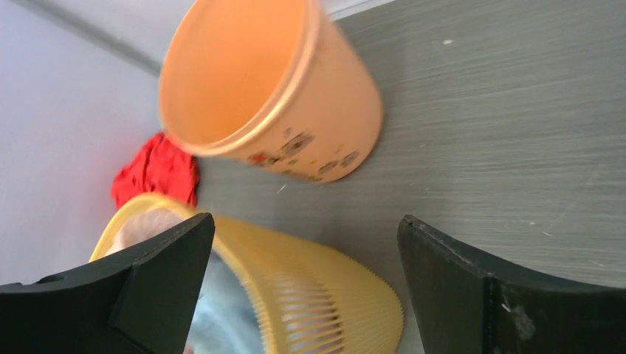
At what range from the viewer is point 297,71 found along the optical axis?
11.75 inches

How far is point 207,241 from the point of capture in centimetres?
14.2

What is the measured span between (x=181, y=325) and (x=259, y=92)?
0.464 metres

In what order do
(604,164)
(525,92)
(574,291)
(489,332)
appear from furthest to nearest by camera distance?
1. (525,92)
2. (604,164)
3. (489,332)
4. (574,291)

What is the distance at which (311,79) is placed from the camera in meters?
0.316

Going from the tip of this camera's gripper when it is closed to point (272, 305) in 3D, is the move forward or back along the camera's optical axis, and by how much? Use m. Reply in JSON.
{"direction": "forward", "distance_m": 0.045}

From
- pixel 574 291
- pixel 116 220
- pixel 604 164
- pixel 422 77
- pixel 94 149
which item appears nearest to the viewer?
pixel 574 291

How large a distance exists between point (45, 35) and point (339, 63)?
2.441ft

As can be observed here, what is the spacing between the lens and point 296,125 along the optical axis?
339mm

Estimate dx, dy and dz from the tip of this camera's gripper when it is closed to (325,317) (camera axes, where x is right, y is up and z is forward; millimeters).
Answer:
(16, -86, 92)

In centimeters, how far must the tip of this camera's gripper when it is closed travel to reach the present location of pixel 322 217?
37.8

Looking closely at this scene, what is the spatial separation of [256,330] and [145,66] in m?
0.891

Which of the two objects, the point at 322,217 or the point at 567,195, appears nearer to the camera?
the point at 567,195

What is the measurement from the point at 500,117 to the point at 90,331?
0.467 meters

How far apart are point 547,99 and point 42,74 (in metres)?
0.950

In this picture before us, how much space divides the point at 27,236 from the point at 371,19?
2.726 ft

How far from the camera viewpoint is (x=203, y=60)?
45.2 centimetres

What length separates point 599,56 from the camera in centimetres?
36.7

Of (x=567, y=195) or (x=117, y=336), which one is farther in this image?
(x=567, y=195)

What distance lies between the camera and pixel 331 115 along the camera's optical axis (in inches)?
14.60

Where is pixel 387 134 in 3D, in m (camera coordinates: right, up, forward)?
(0.121, 0.072, 0.493)

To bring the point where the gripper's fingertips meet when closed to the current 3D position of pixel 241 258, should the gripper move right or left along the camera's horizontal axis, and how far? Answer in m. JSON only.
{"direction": "left", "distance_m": 0.042}

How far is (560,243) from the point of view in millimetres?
348

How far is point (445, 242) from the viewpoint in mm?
104

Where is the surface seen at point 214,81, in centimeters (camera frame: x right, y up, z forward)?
(-14.0, 14.7, 47.1)

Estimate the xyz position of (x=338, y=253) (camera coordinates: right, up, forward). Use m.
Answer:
(0.043, -0.105, 0.465)
